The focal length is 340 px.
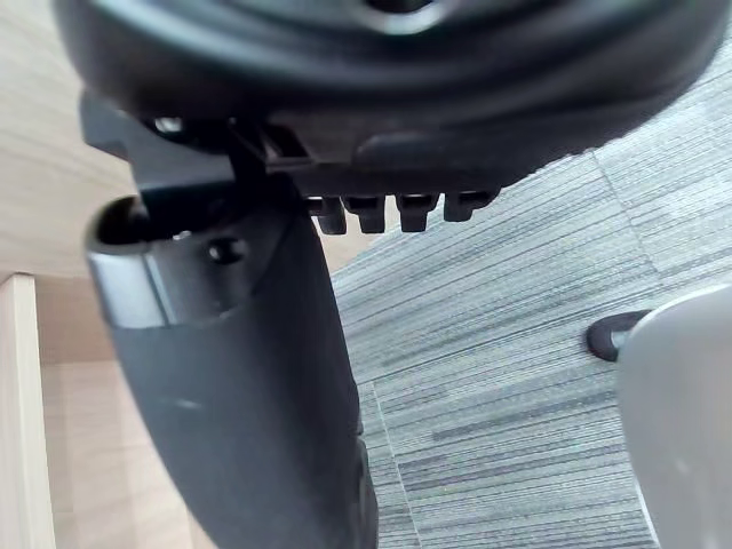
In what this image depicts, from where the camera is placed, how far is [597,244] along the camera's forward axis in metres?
0.51

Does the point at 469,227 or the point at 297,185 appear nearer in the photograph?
the point at 297,185

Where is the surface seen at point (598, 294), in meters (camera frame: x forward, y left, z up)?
(0.503, -0.329, -0.023)

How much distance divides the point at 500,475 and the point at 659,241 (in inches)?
16.26

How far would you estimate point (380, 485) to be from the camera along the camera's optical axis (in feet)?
1.99

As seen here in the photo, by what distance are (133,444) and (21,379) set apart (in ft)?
1.47

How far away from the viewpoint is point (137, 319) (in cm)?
4.7

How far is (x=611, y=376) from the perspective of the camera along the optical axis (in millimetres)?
488

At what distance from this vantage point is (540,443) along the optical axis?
51.6 cm

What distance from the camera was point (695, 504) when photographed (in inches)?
8.21

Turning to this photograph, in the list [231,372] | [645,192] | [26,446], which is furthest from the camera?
[645,192]

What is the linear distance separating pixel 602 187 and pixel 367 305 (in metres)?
0.42

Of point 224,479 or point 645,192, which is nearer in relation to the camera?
point 224,479

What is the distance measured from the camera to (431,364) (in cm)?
59.2

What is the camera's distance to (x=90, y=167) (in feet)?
0.87

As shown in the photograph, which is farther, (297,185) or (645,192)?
(645,192)

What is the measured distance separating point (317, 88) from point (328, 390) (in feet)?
0.17

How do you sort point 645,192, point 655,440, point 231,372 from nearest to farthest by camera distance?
point 231,372
point 655,440
point 645,192

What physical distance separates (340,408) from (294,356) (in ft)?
0.07

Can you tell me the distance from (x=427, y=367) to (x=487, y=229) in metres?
0.26

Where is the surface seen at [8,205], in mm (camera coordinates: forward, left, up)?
(258, 279, 56)

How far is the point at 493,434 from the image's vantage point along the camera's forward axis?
54.4cm

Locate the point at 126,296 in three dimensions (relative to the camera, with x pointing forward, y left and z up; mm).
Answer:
(46, 33, -2)
